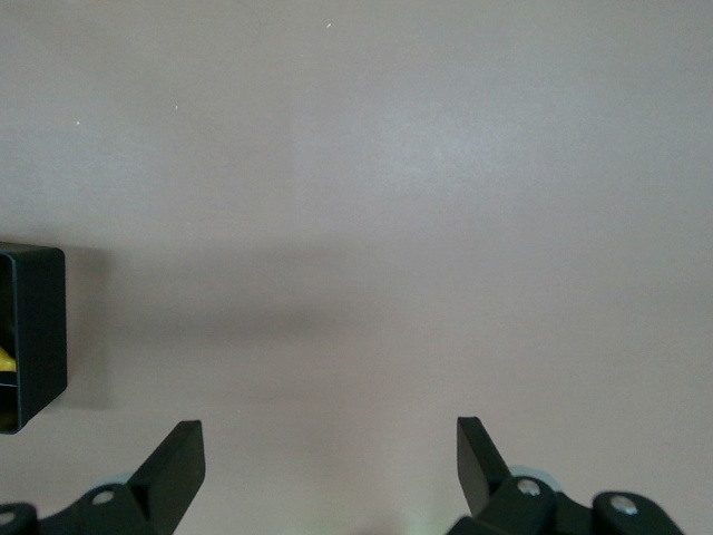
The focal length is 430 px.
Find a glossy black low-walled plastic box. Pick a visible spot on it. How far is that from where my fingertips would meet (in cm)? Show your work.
Where the fingertips would meet: at (330, 426), depth ≈ 16.4 cm
Glossy black low-walled plastic box: at (33, 309), depth ≈ 55.2 cm
Forward = object depth − fingertip depth = 55.2 − 16.4 = 38.8 cm
Right of the fingertips ≈ -41.0 cm
Down from the fingertips ≈ -0.8 cm
Distance = √(forward² + right² + down²) = √(38.8² + (-41.0)² + (-0.8)²) = 56.5 cm
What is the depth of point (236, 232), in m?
0.607
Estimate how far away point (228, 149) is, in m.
0.587
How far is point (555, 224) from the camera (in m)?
0.593
